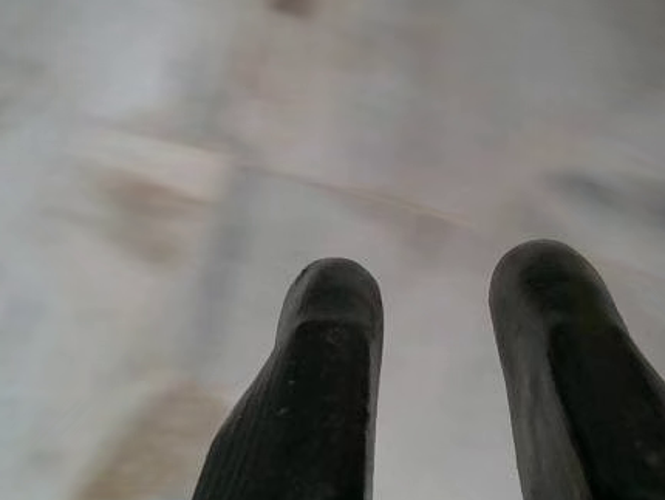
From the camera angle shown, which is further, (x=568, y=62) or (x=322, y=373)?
(x=568, y=62)

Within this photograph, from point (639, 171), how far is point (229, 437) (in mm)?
792

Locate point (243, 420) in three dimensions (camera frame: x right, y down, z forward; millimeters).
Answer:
(-9, 17, 65)

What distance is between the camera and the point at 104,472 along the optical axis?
820mm

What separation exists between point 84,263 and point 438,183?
0.520 meters

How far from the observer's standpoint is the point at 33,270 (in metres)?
0.982

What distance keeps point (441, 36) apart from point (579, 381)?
2.857 ft

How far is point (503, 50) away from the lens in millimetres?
827

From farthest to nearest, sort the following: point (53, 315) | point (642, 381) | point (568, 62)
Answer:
point (53, 315) → point (568, 62) → point (642, 381)

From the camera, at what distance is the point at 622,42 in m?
0.780

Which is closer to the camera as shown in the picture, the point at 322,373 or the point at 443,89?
the point at 322,373

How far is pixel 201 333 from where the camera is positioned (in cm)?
83.3

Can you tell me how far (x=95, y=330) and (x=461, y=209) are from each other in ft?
1.710

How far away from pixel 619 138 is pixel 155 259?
2.084 feet

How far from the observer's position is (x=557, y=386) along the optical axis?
2.53 inches

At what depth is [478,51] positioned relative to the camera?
0.838 meters

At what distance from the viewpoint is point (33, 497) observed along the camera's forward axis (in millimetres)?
854

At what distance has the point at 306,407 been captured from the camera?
0.061 metres

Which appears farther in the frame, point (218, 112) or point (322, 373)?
point (218, 112)

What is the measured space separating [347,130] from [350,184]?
83 millimetres

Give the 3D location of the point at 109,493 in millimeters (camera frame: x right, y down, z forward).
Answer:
(-274, 301, 812)

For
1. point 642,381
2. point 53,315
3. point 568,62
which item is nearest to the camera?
point 642,381

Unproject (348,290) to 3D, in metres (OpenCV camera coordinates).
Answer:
(0.002, 0.006, 0.087)
